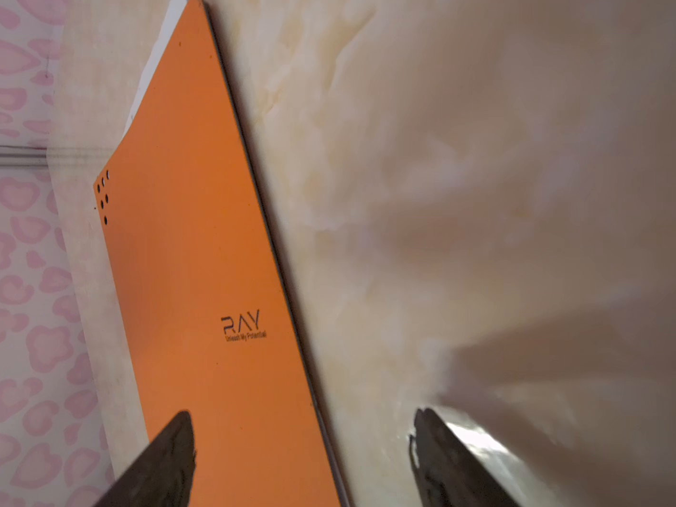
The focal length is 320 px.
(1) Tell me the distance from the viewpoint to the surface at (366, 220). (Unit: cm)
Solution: 11.3
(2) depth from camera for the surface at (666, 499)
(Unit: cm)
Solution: 7.7
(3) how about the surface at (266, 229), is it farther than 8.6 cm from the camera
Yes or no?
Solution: Yes.
